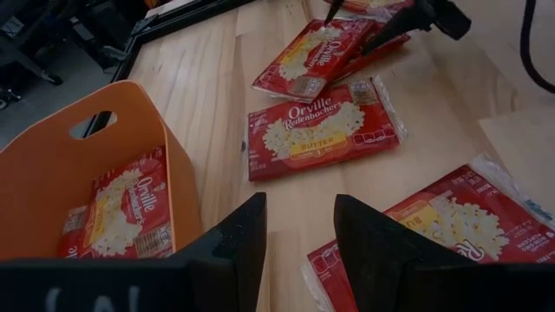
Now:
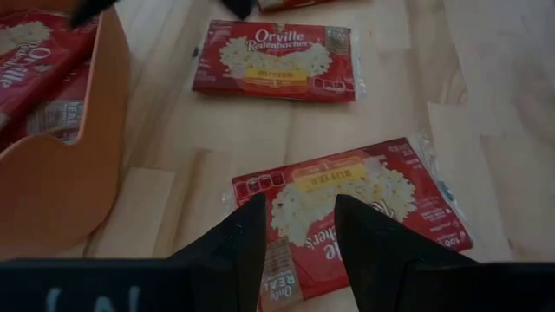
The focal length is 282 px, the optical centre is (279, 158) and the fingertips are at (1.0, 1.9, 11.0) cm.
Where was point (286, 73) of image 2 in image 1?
[326, 139]
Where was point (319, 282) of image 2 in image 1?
out of view
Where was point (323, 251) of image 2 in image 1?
out of view
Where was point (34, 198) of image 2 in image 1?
out of view
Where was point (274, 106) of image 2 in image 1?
[325, 172]
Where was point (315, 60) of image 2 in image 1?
[348, 118]
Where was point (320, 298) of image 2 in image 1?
out of view
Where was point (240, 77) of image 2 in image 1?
[287, 157]
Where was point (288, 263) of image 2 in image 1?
out of view
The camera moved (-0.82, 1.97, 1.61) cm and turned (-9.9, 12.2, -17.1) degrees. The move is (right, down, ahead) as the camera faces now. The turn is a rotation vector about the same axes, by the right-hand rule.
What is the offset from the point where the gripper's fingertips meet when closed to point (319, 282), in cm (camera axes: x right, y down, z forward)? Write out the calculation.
Same point in image 1: out of view, so can't triangulate
Depth ≈ 18.1 cm
Right of the camera = (x - centre x) * depth / focal length = (319 - 279) * 18.1 / 282 = 2.6 cm
Down from the camera = (y - centre y) * depth / focal length = (282 - 158) * 18.1 / 282 = 8.0 cm
Offset = (right, down, depth) - fingertips = (2.6, 8.0, 18.1) - (1.0, 1.9, 11.0) = (1.6, 6.1, 7.1) cm
Between the fingers? no
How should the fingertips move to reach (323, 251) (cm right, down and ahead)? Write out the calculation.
Same point in image 1: out of view, so can't triangulate
Depth ≈ 19.1 cm
Right of the camera = (x - centre x) * depth / focal length = (323 - 279) * 19.1 / 282 = 3.0 cm
Down from the camera = (y - centre y) * depth / focal length = (251 - 158) * 19.1 / 282 = 6.3 cm
Offset = (right, down, depth) - fingertips = (3.0, 6.3, 19.1) - (1.0, 1.9, 11.0) = (2.0, 4.4, 8.1) cm
Between the fingers? no
